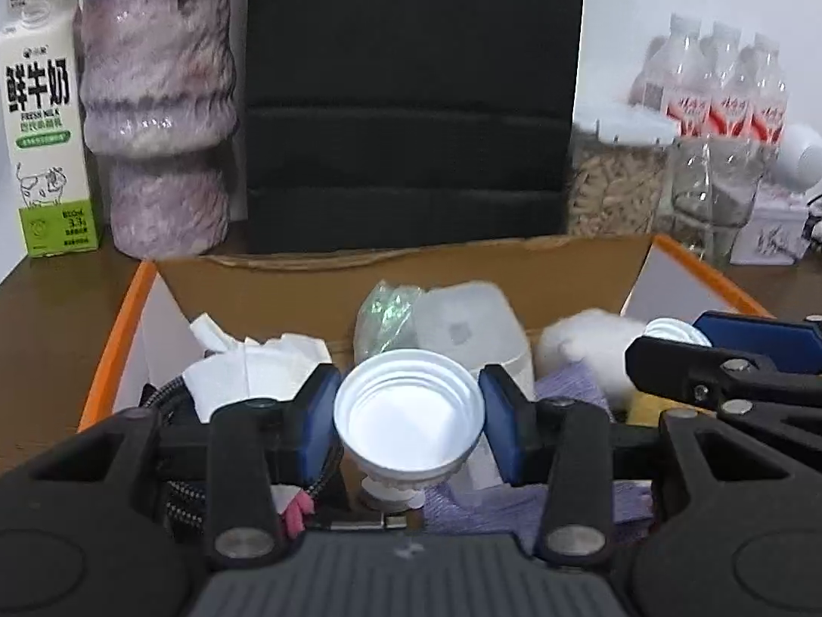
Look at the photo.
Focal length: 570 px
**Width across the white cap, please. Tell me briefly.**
Just about 35mm.

